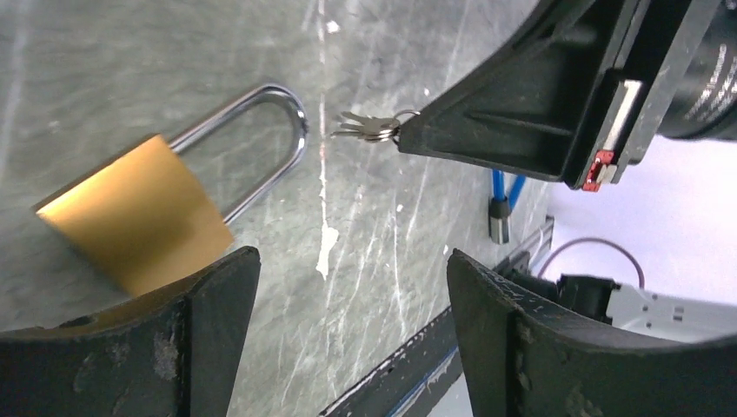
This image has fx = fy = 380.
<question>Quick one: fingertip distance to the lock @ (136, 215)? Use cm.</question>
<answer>8.0 centimetres from the fingertips.</answer>
